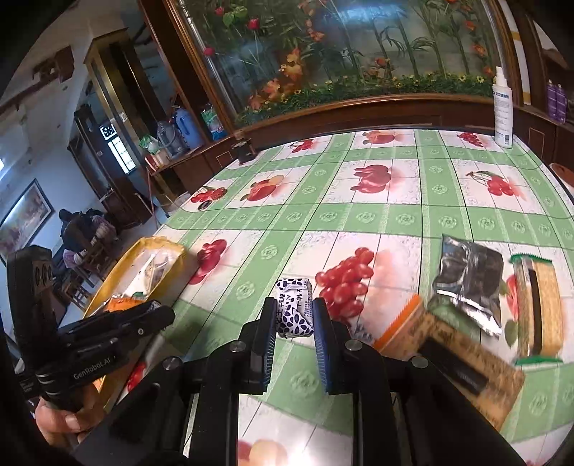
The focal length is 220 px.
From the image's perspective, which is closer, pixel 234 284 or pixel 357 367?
pixel 357 367

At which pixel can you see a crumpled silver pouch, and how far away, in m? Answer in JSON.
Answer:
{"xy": [469, 283], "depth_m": 0.126}

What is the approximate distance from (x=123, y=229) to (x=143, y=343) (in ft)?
14.28

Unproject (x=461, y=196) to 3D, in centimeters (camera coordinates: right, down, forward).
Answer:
(21.8, -6.5, 22.0)

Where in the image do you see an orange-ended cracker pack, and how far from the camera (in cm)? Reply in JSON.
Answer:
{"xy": [455, 361], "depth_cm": 9.9}

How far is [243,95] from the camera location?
1180 millimetres

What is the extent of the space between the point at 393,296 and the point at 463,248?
3.00 inches

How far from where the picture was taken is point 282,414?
0.433 ft

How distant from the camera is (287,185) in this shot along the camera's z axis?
0.39 m

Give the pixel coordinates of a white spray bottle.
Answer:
(503, 107)

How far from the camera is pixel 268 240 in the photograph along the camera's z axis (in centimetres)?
29.1

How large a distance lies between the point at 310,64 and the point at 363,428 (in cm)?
132.8

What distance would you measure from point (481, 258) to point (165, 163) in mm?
2131

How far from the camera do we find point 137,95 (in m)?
1.38

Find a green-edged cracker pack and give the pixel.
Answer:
(538, 308)

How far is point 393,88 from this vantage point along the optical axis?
821 mm

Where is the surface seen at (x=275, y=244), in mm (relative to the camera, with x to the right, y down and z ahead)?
(-22, -3, 278)

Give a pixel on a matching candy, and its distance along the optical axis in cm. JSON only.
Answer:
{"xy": [294, 311], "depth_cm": 11.5}

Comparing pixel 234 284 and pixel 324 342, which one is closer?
pixel 324 342

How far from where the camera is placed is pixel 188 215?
18.29 inches

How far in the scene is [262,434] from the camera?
12.2 centimetres

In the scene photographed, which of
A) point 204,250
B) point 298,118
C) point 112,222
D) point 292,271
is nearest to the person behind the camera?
point 292,271
